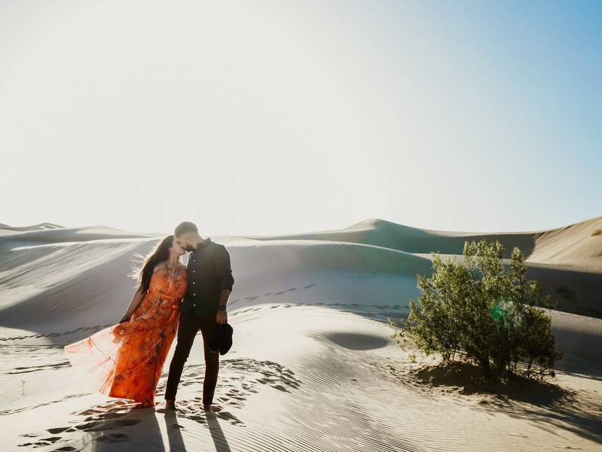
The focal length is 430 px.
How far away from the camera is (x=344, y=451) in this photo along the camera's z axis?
4.18 m

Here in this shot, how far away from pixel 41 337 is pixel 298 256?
12.4 m

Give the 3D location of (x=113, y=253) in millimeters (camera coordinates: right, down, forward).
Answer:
(-11336, 1697, 26526)

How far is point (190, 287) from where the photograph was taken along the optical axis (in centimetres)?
412

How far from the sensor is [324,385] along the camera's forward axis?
686 cm

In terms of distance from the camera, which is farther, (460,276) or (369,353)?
(369,353)

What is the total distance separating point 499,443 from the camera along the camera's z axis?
5089 millimetres

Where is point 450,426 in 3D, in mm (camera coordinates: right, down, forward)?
(2038, 2725, 5808)

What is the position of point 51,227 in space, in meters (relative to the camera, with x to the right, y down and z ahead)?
(-41.12, 0.32, 72.63)

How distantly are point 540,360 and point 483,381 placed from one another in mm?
1237

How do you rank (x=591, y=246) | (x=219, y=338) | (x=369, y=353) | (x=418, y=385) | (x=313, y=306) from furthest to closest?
(x=591, y=246) > (x=313, y=306) > (x=369, y=353) > (x=418, y=385) > (x=219, y=338)

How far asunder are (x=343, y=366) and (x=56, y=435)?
604cm

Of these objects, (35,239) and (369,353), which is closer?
(369,353)

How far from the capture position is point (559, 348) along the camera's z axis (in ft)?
41.9

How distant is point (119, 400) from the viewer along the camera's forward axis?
4317 millimetres

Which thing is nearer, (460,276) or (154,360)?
(154,360)

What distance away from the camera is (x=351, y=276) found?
69.7ft

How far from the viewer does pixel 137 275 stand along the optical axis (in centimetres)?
437

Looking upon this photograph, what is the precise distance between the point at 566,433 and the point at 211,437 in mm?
4732

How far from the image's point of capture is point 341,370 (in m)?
8.23

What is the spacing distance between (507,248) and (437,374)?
54446 millimetres

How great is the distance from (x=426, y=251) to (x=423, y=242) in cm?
388

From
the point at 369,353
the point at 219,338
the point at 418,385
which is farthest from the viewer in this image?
the point at 369,353
